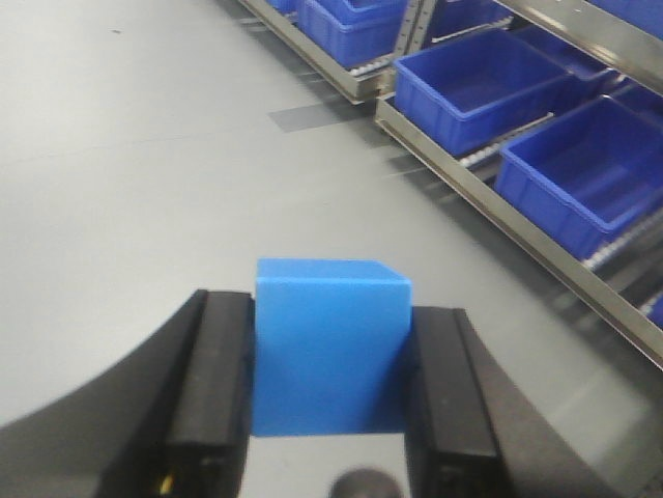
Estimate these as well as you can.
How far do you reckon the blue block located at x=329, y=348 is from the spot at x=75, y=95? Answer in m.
1.85
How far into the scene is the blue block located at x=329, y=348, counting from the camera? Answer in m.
0.12
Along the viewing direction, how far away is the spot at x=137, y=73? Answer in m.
1.88
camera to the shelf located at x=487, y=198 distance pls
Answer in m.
1.50
